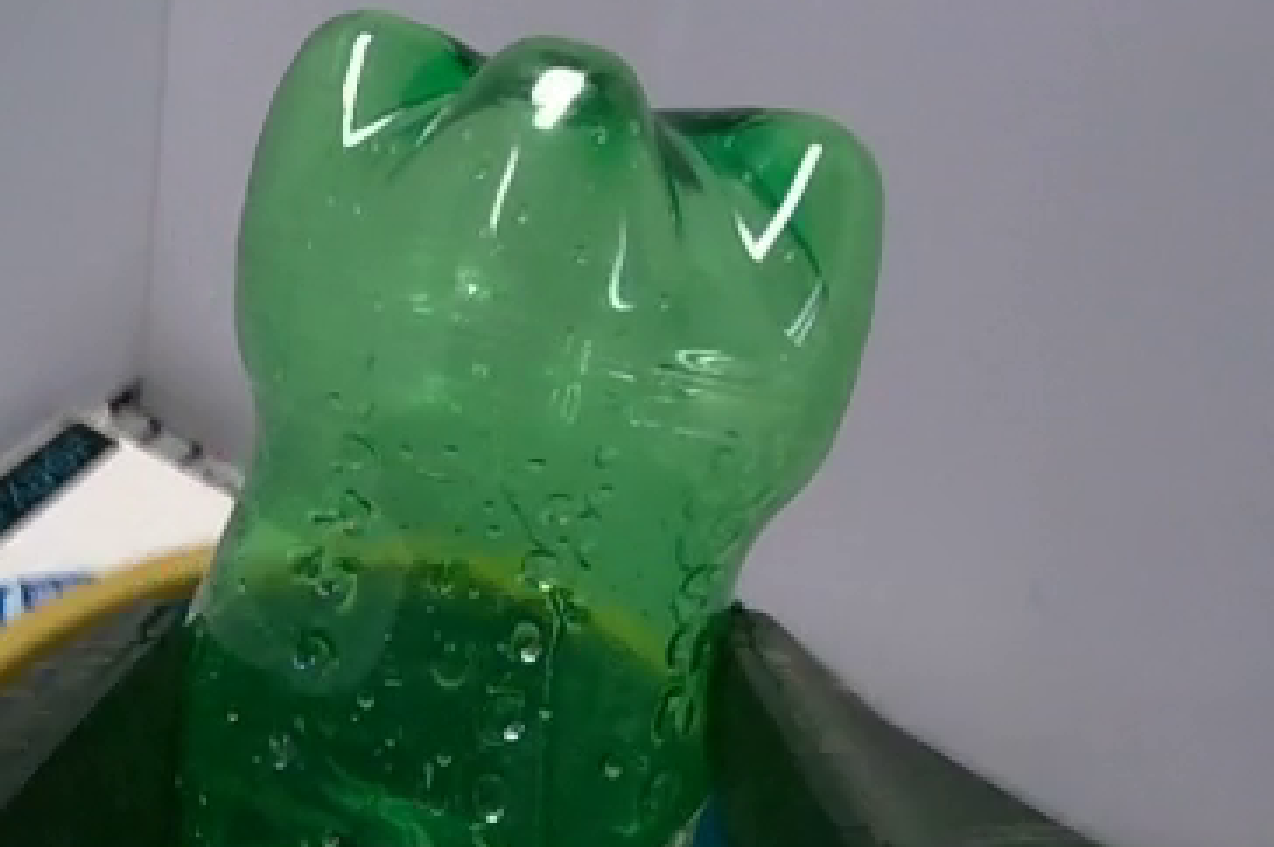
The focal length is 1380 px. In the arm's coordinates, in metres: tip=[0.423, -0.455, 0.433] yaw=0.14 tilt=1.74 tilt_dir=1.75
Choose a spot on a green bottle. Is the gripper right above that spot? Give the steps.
Green bottle: pixel (519, 684)
Going straight down, the gripper lands at: (449, 640)
Offset right in the image ~ 0.005 m
Offset up in the image ~ -0.017 m
Image right, in the arm's axes = (cos(yaw), sin(yaw)) = (cos(0.14), sin(0.14)) = (0.990, 0.140)
Image up, in the arm's axes = (-sin(yaw), cos(yaw)) = (-0.140, 0.990)
Move = offset right * image right + offset up * image up = 0.005 * (0.990, 0.140) + (-0.017) * (-0.140, 0.990) = (0.007, -0.016) m
Target = tip + move = (0.423, -0.455) + (0.007, -0.016) = (0.430, -0.471) m
Length of the move = sqrt(0.007**2 + (-0.016)**2) = 0.017 m
Lined up (within 0.02 m)? 0.017 < 0.02, so yes
